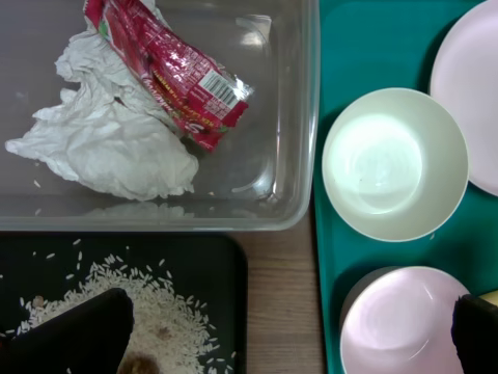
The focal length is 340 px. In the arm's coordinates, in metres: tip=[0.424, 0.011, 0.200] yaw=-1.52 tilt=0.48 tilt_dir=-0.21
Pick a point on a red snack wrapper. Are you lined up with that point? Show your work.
Red snack wrapper: at (199, 92)
Spot straight below the gripper: (260, 228)
Offset right in the picture: about -0.050 m
Offset up in the picture: about 0.109 m
Picture right, in the arm's axes = (cos(yaw), sin(yaw)) = (cos(-1.52), sin(-1.52)) = (0.051, -0.999)
Picture up, in the arm's axes = (-sin(yaw), cos(yaw)) = (0.999, 0.051)
Move = offset right * picture right + offset up * picture up = -0.050 * (0.051, -0.999) + 0.109 * (0.999, 0.051) = (0.106, 0.056) m
New position = tip + move = (0.424, 0.011) + (0.106, 0.056) = (0.530, 0.067) m
Distance to move = sqrt(0.106^2 + 0.056^2) = 0.120 m
Lined up (within 0.02 m)? 0.120 >= 0.02, so no
